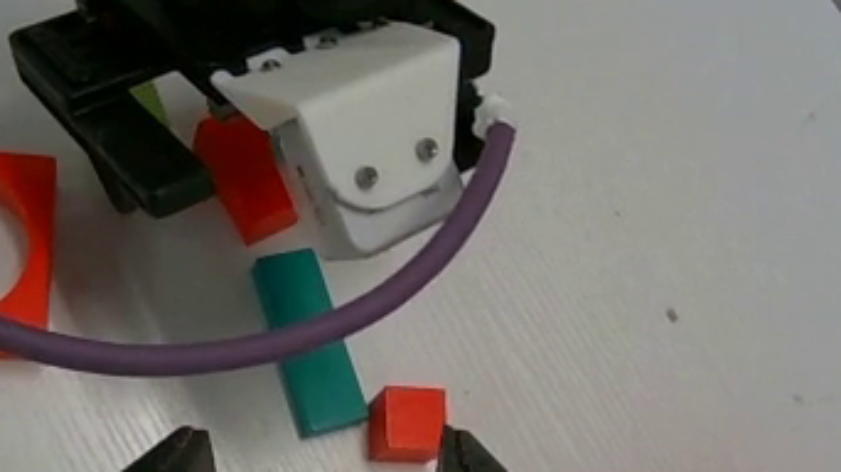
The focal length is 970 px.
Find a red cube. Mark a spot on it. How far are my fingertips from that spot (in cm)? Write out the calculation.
Where the fingertips would meet: at (323, 454), depth ≈ 14.9 cm
Red cube: at (406, 421), depth ≈ 37.2 cm
Forward = object depth - fingertip depth = 37.2 - 14.9 = 22.3 cm
Right of the fingertips ≈ 2.3 cm
Down from the fingertips ≈ 1.2 cm
Straight-line distance = √(forward² + right² + down²) = √(22.3² + 2.3² + 1.2²) = 22.5 cm
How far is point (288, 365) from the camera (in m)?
0.385
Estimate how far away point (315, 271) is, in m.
0.397
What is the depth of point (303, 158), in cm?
25.8
